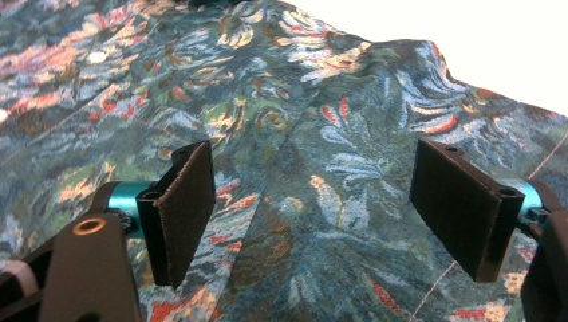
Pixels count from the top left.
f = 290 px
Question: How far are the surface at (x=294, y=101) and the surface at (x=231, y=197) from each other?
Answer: 7.4 centimetres.

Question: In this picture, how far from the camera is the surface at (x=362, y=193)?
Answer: 13.2 centimetres.

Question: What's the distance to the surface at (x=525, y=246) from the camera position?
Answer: 10.3 centimetres.

